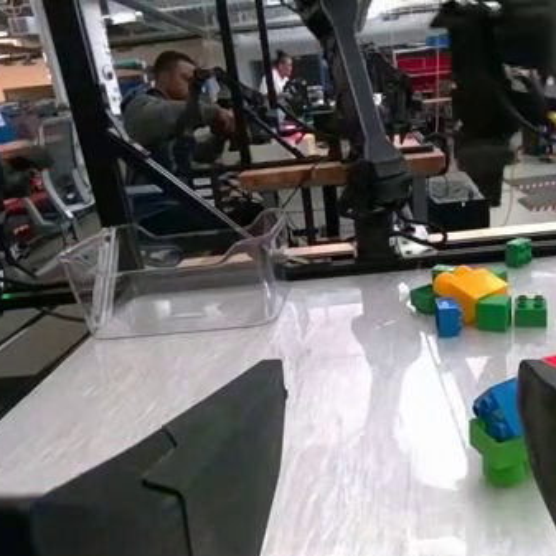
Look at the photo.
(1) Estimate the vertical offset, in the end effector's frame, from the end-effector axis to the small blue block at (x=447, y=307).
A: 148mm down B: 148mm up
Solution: A
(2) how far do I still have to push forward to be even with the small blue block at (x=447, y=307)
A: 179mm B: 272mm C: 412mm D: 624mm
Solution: C
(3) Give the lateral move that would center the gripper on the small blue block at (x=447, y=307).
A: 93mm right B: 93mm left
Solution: A
